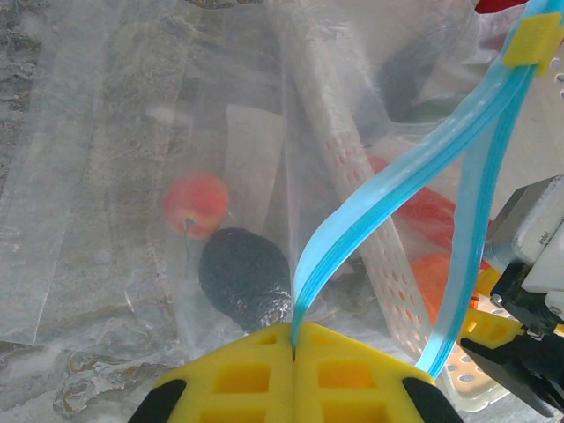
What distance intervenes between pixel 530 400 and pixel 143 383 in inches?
9.53

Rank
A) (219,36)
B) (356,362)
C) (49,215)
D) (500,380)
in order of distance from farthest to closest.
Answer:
(219,36)
(49,215)
(500,380)
(356,362)

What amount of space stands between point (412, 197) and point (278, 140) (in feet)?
0.395

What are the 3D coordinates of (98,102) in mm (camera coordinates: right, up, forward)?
(-138, 80, 252)

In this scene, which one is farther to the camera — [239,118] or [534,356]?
[239,118]

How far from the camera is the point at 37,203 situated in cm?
24.0

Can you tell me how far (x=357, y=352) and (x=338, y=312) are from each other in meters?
0.217

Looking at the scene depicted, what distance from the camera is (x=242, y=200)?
0.270 meters

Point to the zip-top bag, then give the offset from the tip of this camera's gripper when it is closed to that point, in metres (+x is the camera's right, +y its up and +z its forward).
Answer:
(88, 176), offset (-0.144, 0.061, 0.155)

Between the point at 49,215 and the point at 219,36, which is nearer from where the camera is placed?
the point at 49,215

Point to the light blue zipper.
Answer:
(389,189)

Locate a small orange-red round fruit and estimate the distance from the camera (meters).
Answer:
[196,203], 0.262 meters

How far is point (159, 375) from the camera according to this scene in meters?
0.250

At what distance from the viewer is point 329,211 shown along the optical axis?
11.16 inches

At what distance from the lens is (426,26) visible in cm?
30.8

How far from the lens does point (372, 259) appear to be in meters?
0.259

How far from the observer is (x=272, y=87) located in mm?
279

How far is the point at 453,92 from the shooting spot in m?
0.312

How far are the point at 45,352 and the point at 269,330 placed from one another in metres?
0.233

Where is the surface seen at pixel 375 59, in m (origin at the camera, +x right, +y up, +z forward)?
(0.077, 0.131, 0.295)
